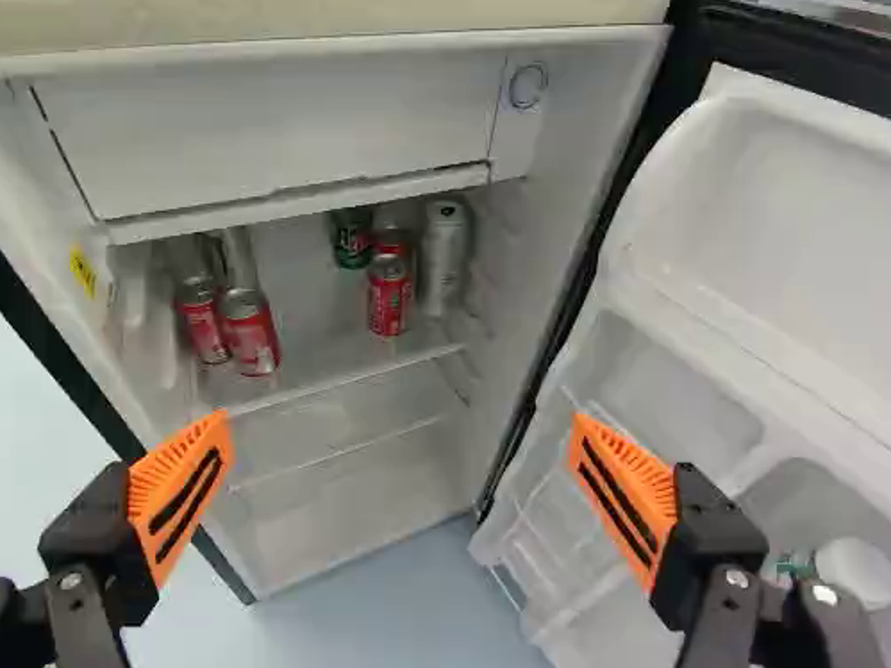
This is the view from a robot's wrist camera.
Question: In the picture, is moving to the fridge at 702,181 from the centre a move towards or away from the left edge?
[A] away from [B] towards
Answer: [A]

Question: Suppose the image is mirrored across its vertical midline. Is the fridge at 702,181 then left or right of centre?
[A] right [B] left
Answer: [B]

